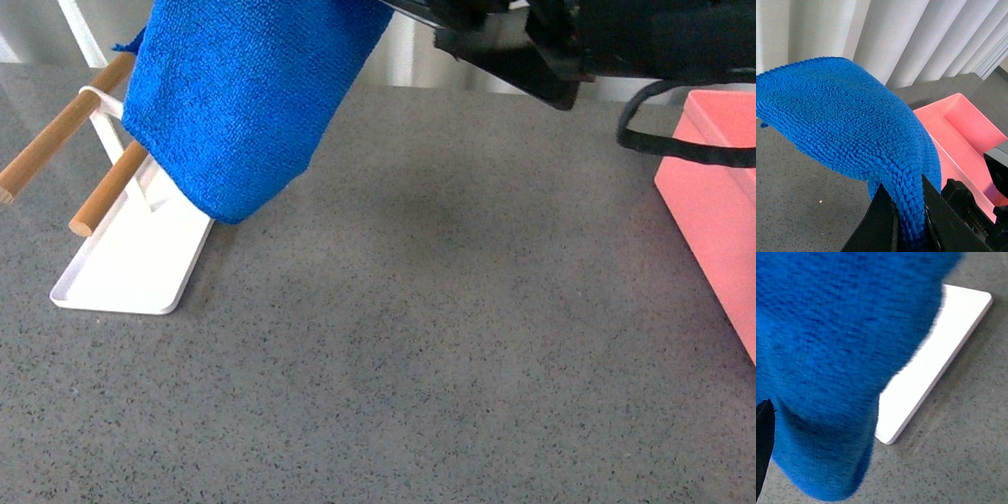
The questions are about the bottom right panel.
Input: Work out where to send the fingers, relative to themselves, to reach the towel seen at <801, 305>.
(A) right by 0.024 m, then up by 0.040 m, then back by 0.008 m
(B) right by 0.024 m, then down by 0.040 m, then back by 0.008 m
(C) left by 0.024 m, then up by 0.040 m, then back by 0.008 m
(D) left by 0.024 m, then down by 0.040 m, then back by 0.008 m
Output: (C)
